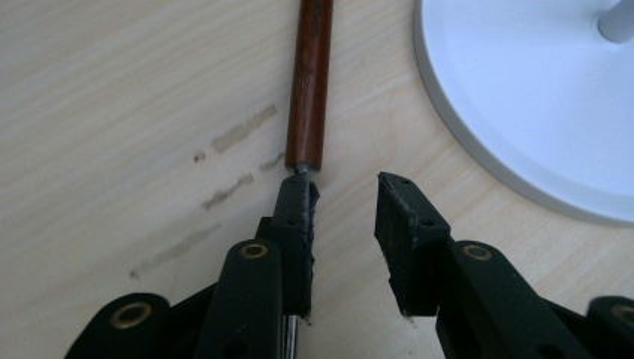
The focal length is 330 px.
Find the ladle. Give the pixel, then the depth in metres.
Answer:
(310, 90), 0.155 metres

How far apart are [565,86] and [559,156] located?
40mm

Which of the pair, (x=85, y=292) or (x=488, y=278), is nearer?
(x=488, y=278)

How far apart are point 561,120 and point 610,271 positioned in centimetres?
7.7

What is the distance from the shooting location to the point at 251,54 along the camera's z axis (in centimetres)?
17.9

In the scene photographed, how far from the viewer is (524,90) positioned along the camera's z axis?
0.545 feet

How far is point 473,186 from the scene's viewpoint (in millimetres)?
163

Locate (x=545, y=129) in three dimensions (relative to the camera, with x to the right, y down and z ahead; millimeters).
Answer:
(114, -25, 161)

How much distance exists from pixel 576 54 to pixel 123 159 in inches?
9.59

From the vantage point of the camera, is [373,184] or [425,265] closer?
[425,265]

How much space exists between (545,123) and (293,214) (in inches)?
5.88

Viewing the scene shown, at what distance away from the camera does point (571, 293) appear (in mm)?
153

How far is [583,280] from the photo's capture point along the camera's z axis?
0.15 metres

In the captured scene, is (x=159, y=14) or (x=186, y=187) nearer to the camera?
(x=186, y=187)

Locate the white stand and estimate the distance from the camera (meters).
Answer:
(525, 112), 0.163 meters

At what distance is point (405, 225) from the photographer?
0.08 meters

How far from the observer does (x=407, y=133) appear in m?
0.17

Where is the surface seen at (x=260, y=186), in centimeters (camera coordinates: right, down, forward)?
(-2.8, 0.3, 16.2)

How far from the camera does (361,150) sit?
0.17 metres
